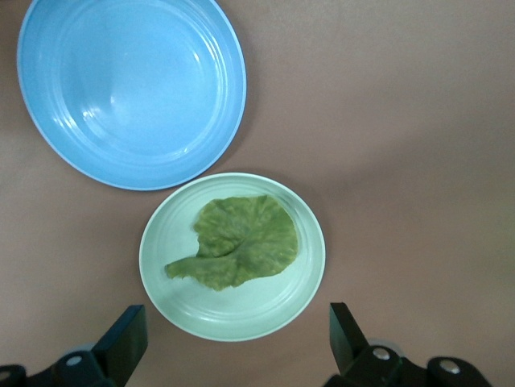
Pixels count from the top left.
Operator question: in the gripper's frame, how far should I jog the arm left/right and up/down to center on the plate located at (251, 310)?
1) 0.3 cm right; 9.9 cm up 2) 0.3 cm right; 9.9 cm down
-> 2
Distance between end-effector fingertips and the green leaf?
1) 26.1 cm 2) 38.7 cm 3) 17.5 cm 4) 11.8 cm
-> 3
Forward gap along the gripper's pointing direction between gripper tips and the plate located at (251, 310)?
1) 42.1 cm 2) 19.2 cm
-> 2
